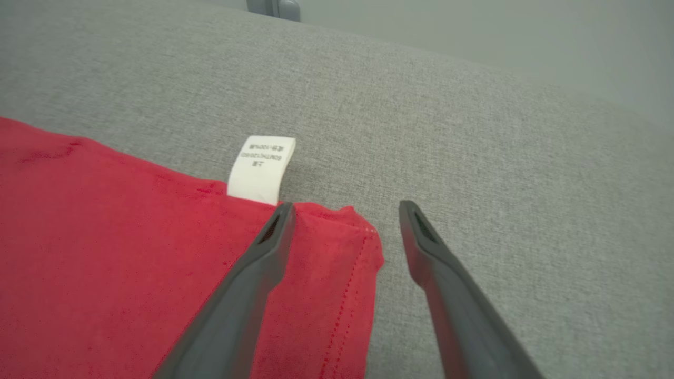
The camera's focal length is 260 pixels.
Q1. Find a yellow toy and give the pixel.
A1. no yellow toy visible

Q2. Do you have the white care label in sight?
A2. yes

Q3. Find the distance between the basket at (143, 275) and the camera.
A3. not in the image

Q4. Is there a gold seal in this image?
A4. no

